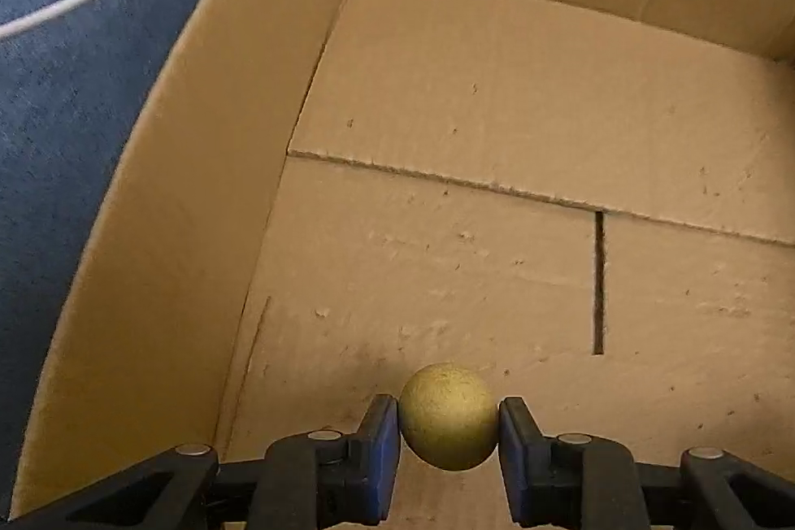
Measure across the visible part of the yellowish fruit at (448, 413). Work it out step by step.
Physical span ~ 2.5 cm
Edge pixels: (443, 364), (454, 471)
Span in pixels = sqrt((454 - 443)**2 + (471 - 364)**2) = 108 px
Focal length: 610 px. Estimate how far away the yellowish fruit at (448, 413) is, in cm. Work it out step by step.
Depth = focal length * physical span / span in pixels = 610 * 2.5 / 108 = 14.1 cm
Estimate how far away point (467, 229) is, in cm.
24.0
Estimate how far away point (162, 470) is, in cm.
8.4
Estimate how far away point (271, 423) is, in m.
0.196
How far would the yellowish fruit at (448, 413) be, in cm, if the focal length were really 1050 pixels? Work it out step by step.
Depth = focal length * physical span / span in pixels = 1050 * 2.5 / 108 = 24.3 cm
